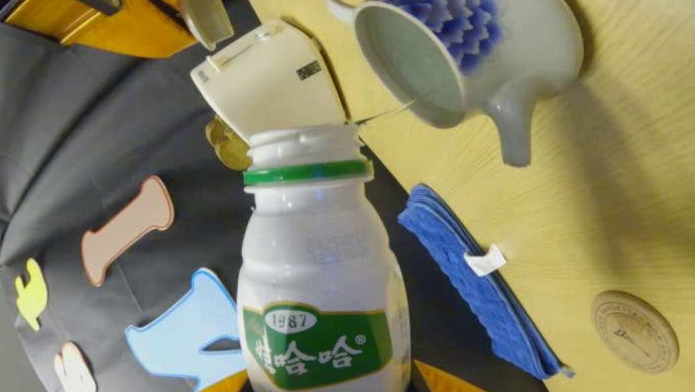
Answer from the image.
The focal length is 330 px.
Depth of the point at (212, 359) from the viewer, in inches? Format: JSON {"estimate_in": 18.5}
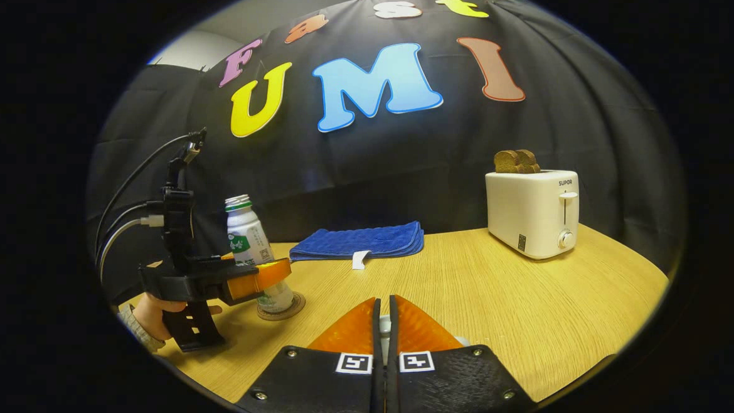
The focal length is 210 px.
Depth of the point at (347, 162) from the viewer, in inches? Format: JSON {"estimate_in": 20.1}
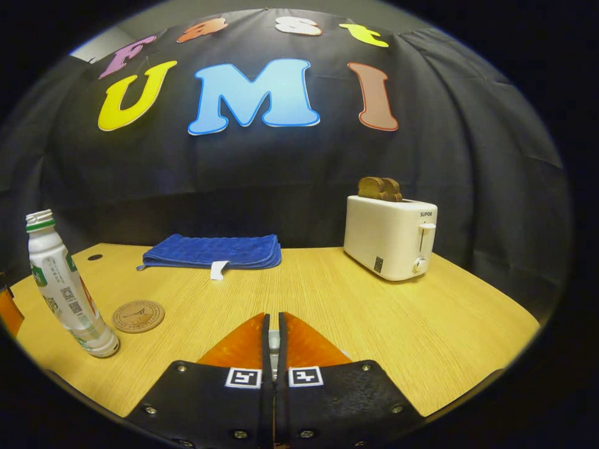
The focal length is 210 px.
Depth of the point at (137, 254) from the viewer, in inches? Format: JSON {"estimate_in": 15.6}
